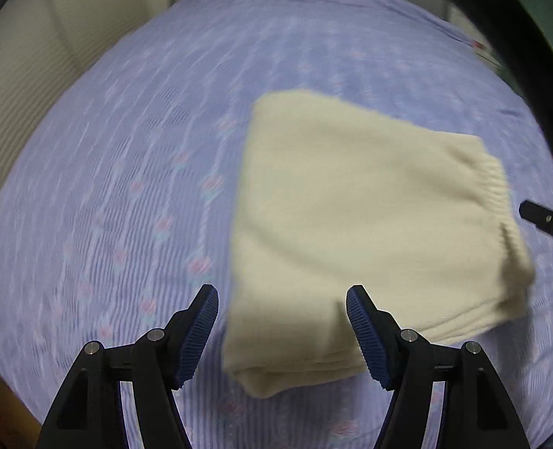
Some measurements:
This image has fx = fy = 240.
### Could you check which is nearer to the camera, point x=220, y=241 or point x=379, y=251?
Point x=379, y=251

### Could you check which is nearer to the camera, point x=236, y=156 or point x=339, y=412?
Point x=339, y=412

### Could you check which is nearer to the camera, point x=137, y=52 or point x=447, y=354?
Point x=447, y=354

### depth of point x=319, y=220
16.7cm

### Next, the distance between point x=236, y=156 and point x=319, y=220.
11.7cm

